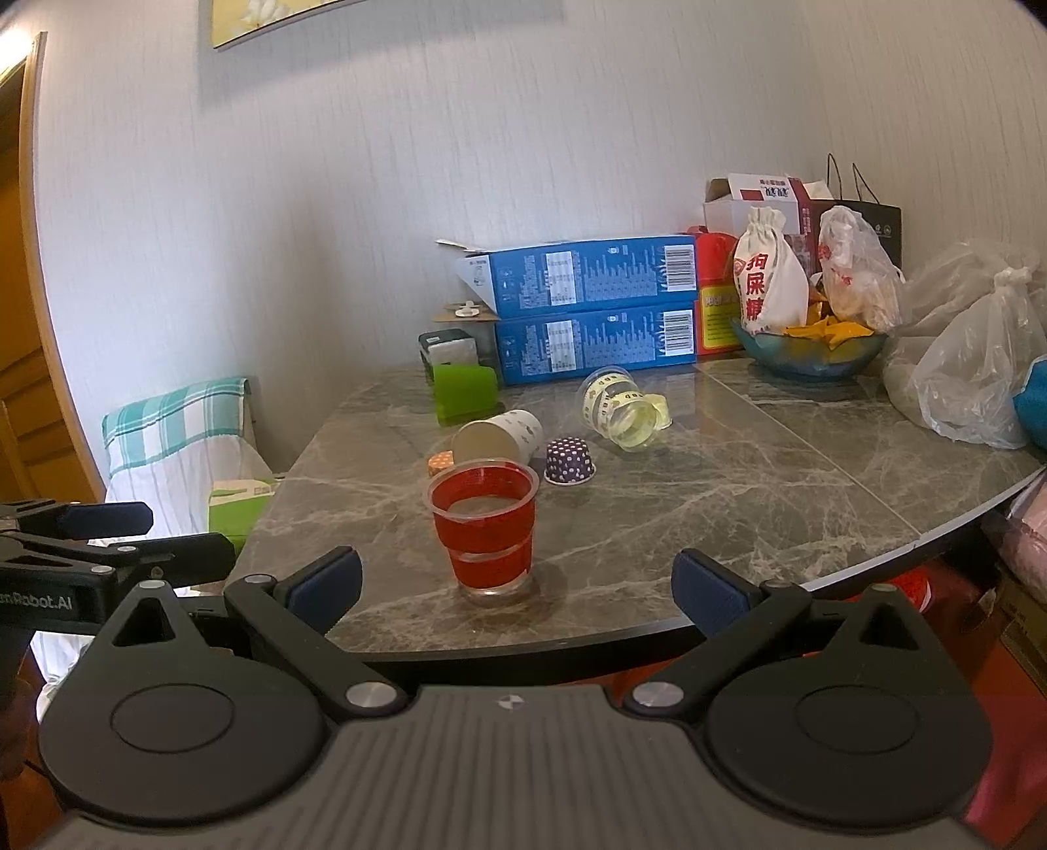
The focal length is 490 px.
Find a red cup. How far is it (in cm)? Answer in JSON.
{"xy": [489, 547], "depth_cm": 30.1}
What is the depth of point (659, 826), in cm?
3.4
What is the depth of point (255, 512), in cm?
63.3
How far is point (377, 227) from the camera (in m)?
0.881
